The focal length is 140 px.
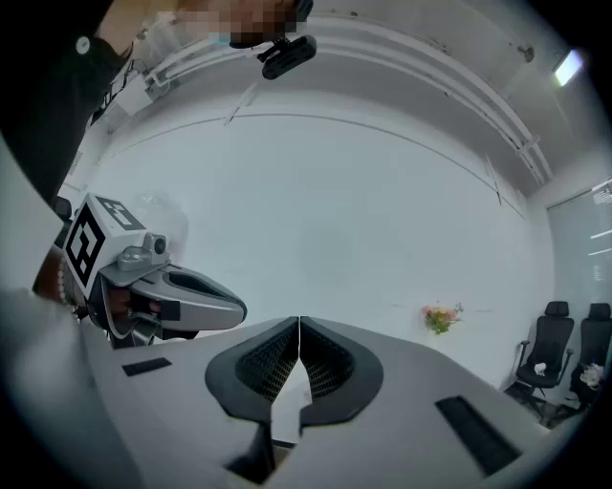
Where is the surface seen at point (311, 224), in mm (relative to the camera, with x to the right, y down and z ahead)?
(22, -91, 669)

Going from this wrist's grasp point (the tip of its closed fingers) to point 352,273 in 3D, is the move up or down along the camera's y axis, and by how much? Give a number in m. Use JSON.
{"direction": "down", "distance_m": 0.078}

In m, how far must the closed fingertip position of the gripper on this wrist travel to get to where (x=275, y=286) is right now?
0.553

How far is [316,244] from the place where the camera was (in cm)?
65.2

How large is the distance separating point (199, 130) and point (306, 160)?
1.056 m

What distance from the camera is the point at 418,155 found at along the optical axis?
0.723 m

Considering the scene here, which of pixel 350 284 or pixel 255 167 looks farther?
pixel 255 167

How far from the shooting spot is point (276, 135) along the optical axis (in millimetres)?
784

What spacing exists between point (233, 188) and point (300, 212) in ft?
1.349

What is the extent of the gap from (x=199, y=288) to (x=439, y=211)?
1.060 m

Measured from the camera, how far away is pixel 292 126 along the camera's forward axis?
2.606 feet

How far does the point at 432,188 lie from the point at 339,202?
2.028ft

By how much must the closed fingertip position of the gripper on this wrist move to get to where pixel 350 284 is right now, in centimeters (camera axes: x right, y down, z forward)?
(20.3, 12.5, 50.8)

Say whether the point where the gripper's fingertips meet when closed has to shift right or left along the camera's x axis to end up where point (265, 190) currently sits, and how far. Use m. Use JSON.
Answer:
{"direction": "left", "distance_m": 0.208}

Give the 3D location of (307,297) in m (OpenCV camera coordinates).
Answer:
(0.004, 0.235, 0.613)

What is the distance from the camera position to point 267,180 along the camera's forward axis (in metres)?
0.722

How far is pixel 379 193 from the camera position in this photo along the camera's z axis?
683 mm

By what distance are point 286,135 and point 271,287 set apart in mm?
901

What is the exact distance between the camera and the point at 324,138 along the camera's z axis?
2.504ft

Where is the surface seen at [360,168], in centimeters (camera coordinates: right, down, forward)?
(29.5, -41.9, 71.4)

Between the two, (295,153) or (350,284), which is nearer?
(350,284)

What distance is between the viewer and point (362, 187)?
2.272ft

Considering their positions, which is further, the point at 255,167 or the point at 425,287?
the point at 255,167

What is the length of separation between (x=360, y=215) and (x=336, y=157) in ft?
1.218

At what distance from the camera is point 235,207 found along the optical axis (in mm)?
702
